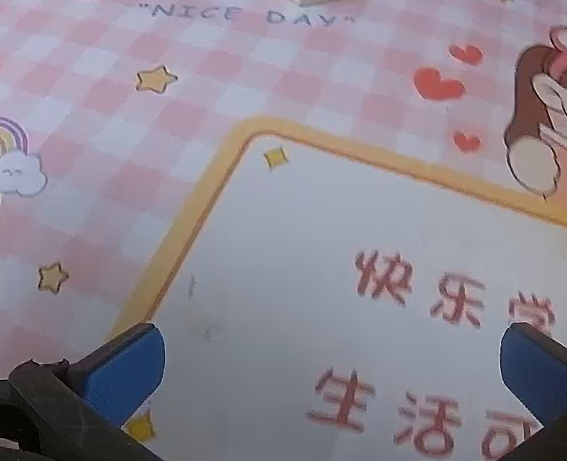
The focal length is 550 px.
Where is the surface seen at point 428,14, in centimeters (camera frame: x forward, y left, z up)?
(38.8, -10.8, 16.3)

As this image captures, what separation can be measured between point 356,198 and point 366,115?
63 millimetres

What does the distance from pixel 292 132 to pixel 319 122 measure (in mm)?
19

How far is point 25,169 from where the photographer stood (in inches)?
11.15

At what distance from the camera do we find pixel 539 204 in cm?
28.6

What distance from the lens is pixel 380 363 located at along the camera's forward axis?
231 mm

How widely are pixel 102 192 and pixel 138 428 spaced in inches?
4.88

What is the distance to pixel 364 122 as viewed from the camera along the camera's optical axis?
31.5 cm

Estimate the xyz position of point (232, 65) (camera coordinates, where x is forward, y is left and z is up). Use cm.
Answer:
(33.8, 3.3, 10.3)

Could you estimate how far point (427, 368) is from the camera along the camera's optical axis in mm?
230

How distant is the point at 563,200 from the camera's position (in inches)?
11.38

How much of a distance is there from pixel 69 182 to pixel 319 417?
17.4 cm

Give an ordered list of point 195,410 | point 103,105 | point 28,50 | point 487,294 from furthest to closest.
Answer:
point 28,50
point 103,105
point 487,294
point 195,410

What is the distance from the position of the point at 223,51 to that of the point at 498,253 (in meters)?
0.212

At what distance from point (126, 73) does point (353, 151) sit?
151mm

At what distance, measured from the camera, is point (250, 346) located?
0.234 meters

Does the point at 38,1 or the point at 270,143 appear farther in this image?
the point at 38,1

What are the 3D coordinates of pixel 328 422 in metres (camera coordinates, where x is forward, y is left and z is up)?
(0.216, -0.017, -0.078)

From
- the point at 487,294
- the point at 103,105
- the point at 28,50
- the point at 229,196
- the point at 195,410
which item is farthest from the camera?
the point at 28,50

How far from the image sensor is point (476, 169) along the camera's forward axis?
298 mm

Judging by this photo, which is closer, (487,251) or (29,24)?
(487,251)

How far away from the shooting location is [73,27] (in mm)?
359
